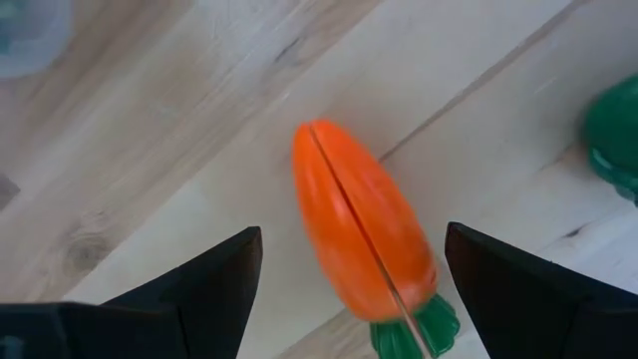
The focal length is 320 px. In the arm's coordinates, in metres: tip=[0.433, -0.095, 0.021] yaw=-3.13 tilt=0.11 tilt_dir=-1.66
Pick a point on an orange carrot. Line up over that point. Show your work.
Orange carrot: pixel (359, 229)
Where the gripper would land: (352, 239)
Gap right in the image ≈ 0.001 m
Gap up in the image ≈ 0.007 m
Image right, in the arm's axes = (cos(yaw), sin(yaw)) = (cos(-3.13), sin(-3.13)) = (-1.000, -0.012)
Image up, in the arm's axes = (-sin(yaw), cos(yaw)) = (0.012, -1.000)
Move = gap right × image right + gap up × image up = 0.001 × (-1.000, -0.012) + 0.007 × (0.012, -1.000) = (-0.001, -0.007) m
New position = tip + move = (0.433, -0.095) + (-0.001, -0.007) = (0.432, -0.102) m
Distance to move = √((-0.001)² + (-0.007)²) = 0.007 m
Already lined up (within 0.02 m)? 0.007 < 0.02, so yes
